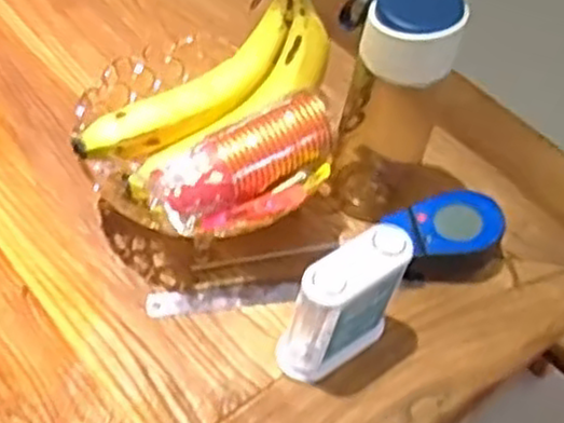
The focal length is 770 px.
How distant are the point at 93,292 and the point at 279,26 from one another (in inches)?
10.05

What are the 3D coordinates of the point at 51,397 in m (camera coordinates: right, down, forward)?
(-0.170, 0.137, 0.541)

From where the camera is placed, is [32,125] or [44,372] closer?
[44,372]

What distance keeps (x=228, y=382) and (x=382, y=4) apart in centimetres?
28.3

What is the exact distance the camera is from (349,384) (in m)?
0.572

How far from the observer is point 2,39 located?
772mm

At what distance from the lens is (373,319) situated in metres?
0.563

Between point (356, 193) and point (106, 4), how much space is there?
0.338 metres

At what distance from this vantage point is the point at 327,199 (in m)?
0.675

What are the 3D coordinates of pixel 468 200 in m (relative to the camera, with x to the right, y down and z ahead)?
(0.146, -0.007, 0.641)

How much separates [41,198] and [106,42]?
0.204 m

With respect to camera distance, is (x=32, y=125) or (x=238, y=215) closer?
(x=238, y=215)

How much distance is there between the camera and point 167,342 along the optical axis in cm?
58.2

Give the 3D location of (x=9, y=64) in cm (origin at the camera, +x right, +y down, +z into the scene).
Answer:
(-26.8, -14.4, 75.2)

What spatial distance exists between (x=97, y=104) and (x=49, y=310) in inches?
6.77

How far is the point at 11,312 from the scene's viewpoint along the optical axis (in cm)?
57.8

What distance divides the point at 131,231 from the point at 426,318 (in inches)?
9.87

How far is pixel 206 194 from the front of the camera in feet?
1.799

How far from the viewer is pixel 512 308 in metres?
0.629

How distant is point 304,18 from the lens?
621mm

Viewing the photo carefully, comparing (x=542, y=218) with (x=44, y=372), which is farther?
(x=542, y=218)
